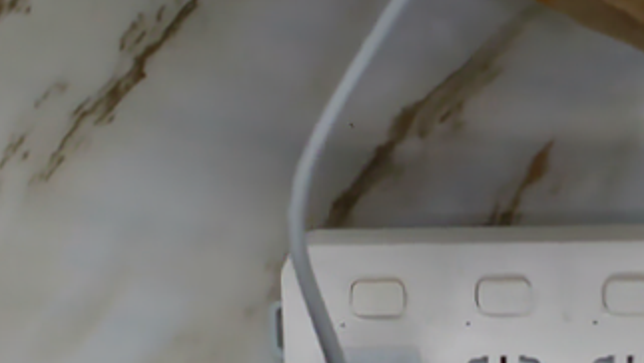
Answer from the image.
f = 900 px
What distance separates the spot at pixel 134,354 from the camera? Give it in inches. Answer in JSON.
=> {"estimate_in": 13.8}
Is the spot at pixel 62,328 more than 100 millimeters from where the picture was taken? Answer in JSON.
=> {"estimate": true}
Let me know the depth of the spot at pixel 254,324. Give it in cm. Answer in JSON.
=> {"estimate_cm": 34.4}
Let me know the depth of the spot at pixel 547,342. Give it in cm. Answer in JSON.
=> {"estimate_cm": 30.3}
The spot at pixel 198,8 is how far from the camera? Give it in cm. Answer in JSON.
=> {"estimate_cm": 32.2}
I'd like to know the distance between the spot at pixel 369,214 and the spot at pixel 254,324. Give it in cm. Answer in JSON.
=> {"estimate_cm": 6.1}
